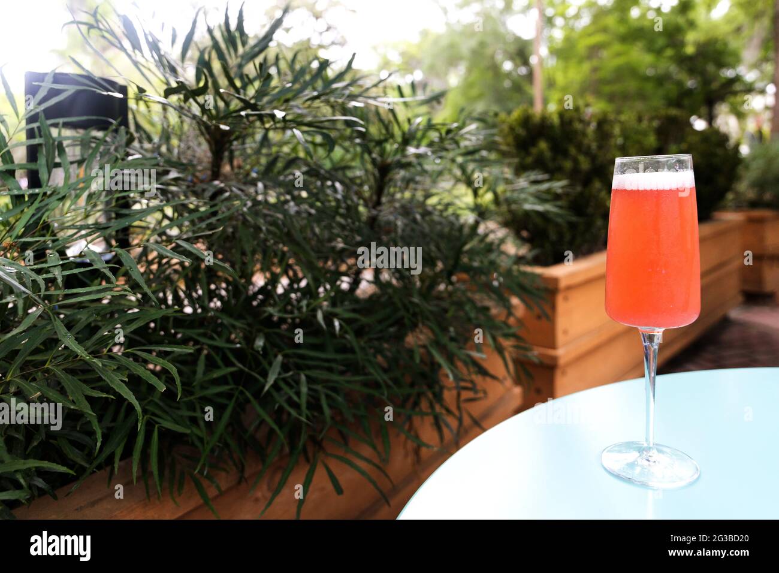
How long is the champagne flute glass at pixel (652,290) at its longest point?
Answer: 23.4 cm.
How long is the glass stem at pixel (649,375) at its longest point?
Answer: 8.3 cm.
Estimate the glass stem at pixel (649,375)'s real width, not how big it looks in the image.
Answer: 0.9 cm.
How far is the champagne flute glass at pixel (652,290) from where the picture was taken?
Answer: 54.5 cm.
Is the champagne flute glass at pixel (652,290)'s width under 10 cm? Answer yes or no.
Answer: Yes.
